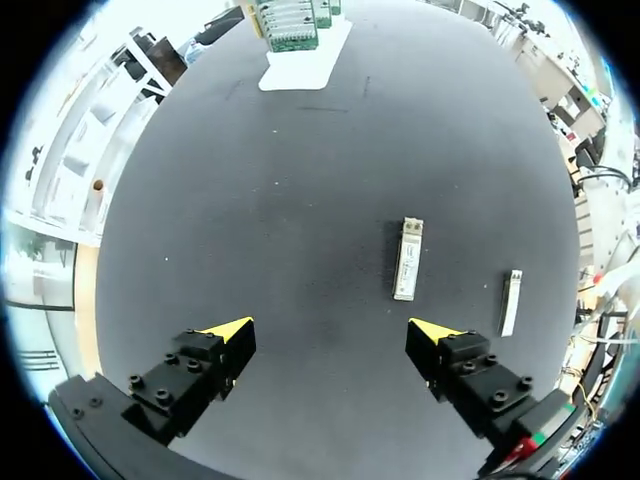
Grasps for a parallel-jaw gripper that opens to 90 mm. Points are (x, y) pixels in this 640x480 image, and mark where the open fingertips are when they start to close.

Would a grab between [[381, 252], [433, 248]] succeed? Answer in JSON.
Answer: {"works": true}

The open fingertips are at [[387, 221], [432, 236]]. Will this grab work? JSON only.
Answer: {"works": true}

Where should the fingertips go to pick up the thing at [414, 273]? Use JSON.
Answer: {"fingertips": [[368, 256], [441, 258]]}

